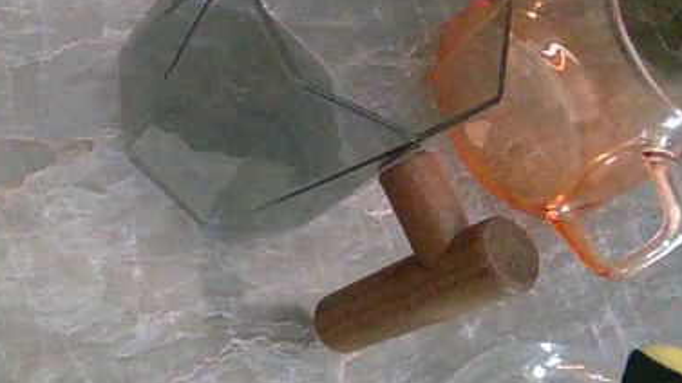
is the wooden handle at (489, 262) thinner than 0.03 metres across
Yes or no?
Yes
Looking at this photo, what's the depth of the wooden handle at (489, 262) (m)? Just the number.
0.17
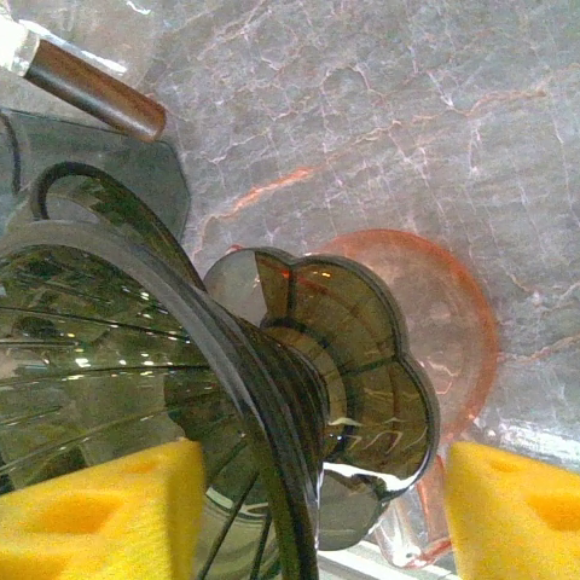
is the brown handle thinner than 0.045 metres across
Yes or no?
Yes
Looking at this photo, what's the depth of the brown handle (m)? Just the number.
0.21
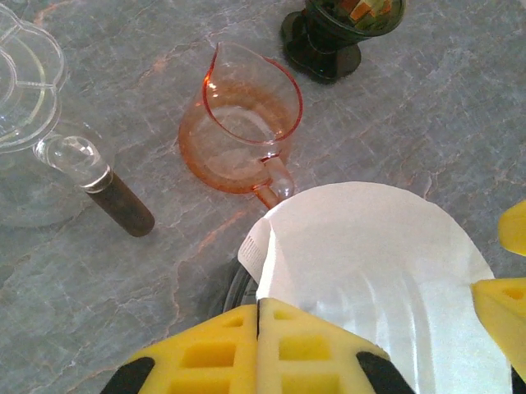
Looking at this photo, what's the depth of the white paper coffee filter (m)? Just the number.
0.13
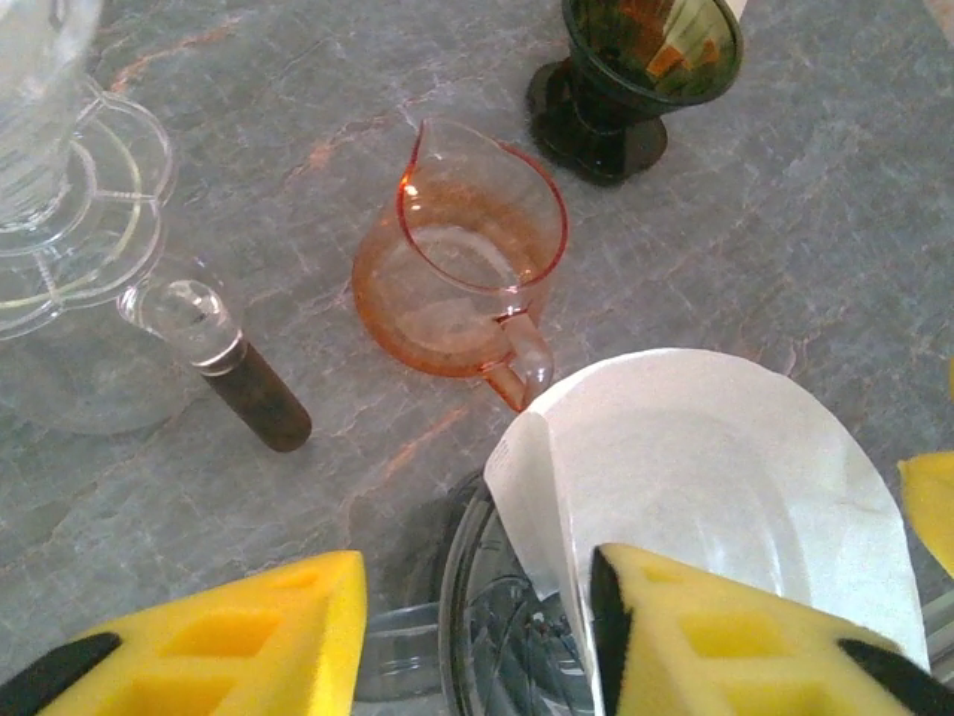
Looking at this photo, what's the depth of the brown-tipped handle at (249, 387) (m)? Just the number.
0.21
